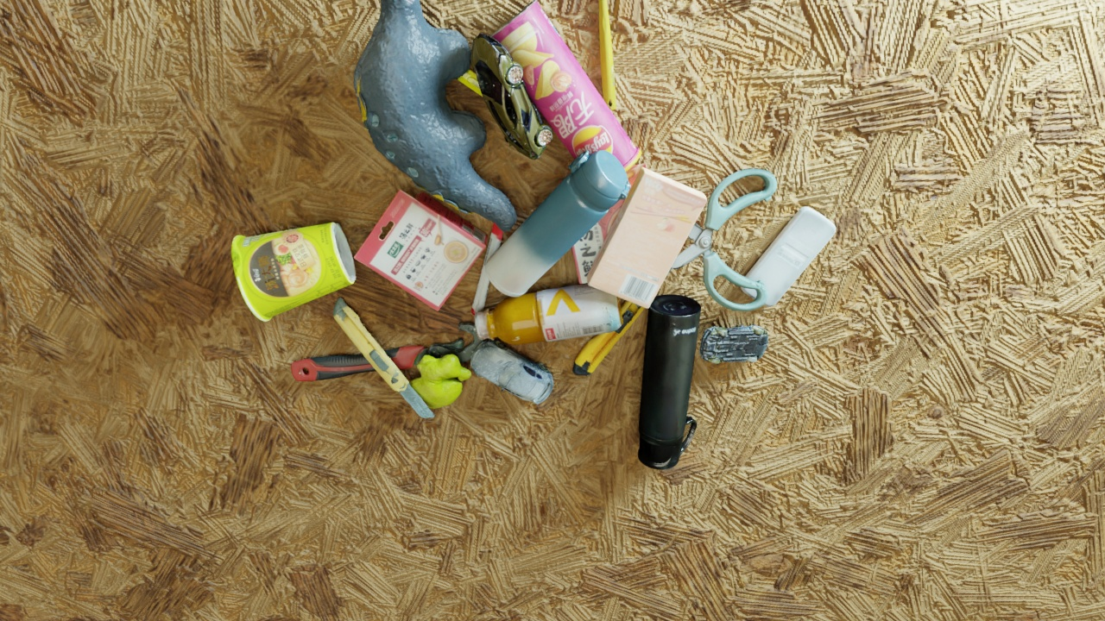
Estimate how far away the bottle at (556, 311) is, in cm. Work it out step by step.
Opposite edges: (475, 324), (618, 305)
Actual size across the line of sight ≈ 18.7 cm
Size in the image = √((618 − 475)² + (324 − 305)²) = 144 px
Focal length ≈ 790 px
Distance from the camera = focal length × actual size / size in the image = 790 × 18.7 / 144 = 102.6 cm
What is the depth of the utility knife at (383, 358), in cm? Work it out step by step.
Opposite edges: (335, 303), (424, 418)
Actual size across the line of sight ≈ 19.7 cm
Size in the image = √((424 − 335)² + (418 − 303)²) = 145 px
Distance from the camera = focal length × actual size / size in the image = 790 × 19.7 / 145 = 107.3 cm
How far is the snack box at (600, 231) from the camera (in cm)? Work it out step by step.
Opposite edges: (636, 165), (579, 283)
Actual size across the line of sight ≈ 16.4 cm
Size in the image = √((636 − 579)² + (283 − 165)²) = 131 px
Distance from the camera = focal length × actual size / size in the image = 790 × 16.4 / 131 = 98.9 cm
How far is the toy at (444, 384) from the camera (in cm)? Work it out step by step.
Opposite edges: (422, 357), (457, 397)
Actual size across the line of sight ≈ 7.4 cm
Size in the image = √((457 − 422)² + (397 − 357)²) = 53 px
Distance from the camera = focal length × actual size / size in the image = 790 × 7.4 / 53 = 110.3 cm
